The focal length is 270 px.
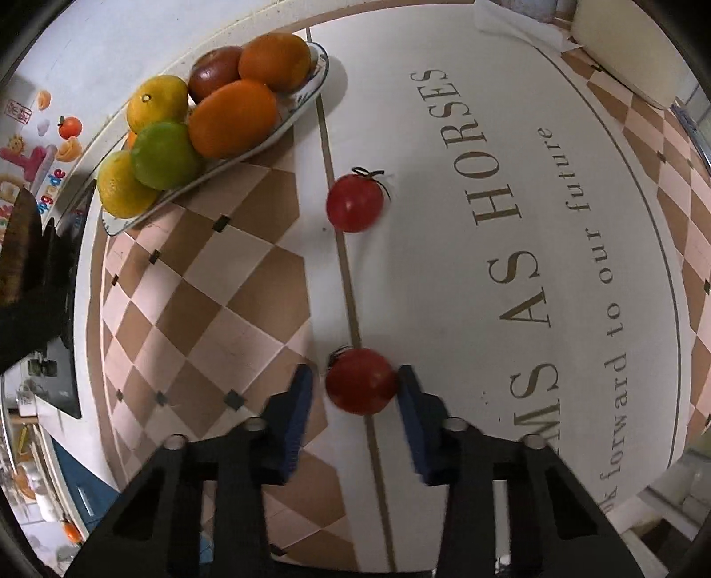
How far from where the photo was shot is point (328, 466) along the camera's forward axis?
0.13m

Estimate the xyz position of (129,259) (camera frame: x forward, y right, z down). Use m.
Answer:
(0.205, -0.225, -0.042)

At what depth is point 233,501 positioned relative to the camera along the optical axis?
0.155 feet

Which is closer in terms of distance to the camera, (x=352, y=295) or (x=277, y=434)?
(x=277, y=434)

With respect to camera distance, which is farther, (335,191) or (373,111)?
(373,111)

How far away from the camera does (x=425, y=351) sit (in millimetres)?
131

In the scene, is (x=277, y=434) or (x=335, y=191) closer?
(x=277, y=434)

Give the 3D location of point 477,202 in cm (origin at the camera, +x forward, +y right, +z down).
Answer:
(13.3, 6.8, -5.4)

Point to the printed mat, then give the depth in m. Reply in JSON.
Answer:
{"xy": [445, 276], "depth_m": 0.133}

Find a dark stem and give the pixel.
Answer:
(361, 171)

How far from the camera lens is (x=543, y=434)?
10.8 cm

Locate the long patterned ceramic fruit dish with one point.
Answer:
(307,96)

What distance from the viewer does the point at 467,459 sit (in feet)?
0.20

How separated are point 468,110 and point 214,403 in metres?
0.26

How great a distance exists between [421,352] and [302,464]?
93 mm

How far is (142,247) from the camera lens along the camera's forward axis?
0.20m

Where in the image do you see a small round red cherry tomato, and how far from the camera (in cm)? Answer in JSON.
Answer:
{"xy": [361, 387], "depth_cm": 11.2}

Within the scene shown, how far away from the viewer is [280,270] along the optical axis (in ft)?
0.51

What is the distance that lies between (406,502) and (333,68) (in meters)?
0.32

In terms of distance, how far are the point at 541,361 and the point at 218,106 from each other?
232mm

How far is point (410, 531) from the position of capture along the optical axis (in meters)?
0.12
